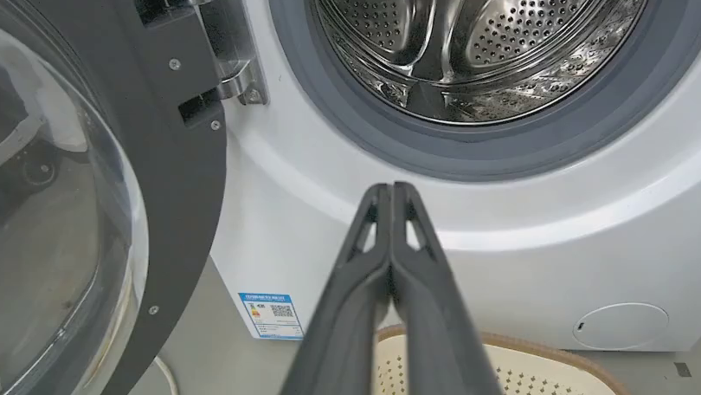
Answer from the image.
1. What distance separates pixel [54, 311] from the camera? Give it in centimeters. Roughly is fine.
approximately 32 cm
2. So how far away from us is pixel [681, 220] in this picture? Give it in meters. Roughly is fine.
approximately 0.37 m
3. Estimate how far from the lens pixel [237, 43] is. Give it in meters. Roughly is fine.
approximately 0.35 m
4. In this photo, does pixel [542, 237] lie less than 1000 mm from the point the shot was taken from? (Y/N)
Y
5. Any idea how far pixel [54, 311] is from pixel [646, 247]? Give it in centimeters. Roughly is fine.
approximately 52 cm
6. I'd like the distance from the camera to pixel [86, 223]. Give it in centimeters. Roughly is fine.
approximately 30 cm
